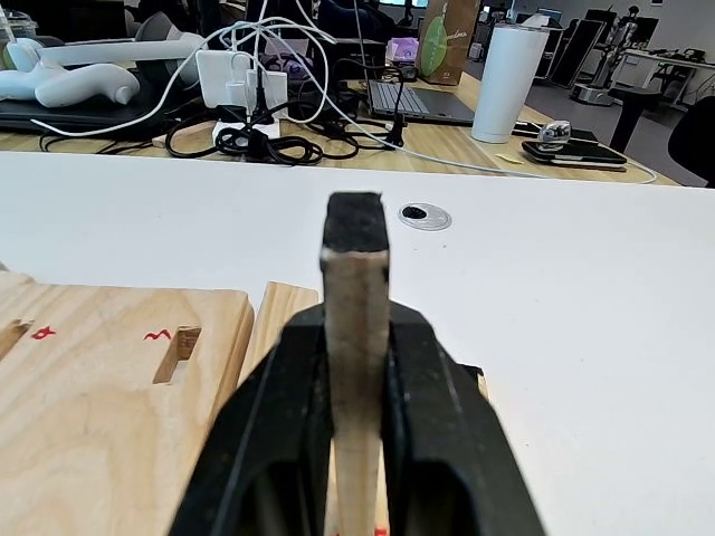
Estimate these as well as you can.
**Using depth, how far is the slat @ [354, 252] from the spot at pixel [165, 245]? Tell me briefly.**
approx 27.8 cm

**Is the slat @ [354, 252] less than 2.8 cm away from where the picture was taken? Yes or no?**
no

**What depth does the camera see the spot at pixel [553, 424] at? Tell me briefly.**
Roughly 18.8 cm from the viewpoint.

**distance from camera to the spot at pixel [613, 327]? Tell me briefly.**
25.3 cm or so.

**quick q: the spot at pixel [259, 318] farther from cam than the spot at pixel [165, 245]? Yes or no?**
no

**Is it the spot at pixel [86, 399] or the spot at pixel [93, 178] that's farther from the camera? Tell me briefly.**
The spot at pixel [93, 178] is further away.

**What's the depth to the spot at pixel [152, 226]? Tell me briefly.**
It's 30.8 cm away.

**Not the pixel distance, the real one: how far is the spot at pixel [152, 226] from the spot at pixel [86, 399]? Tell me briefly.**
About 20.0 cm.

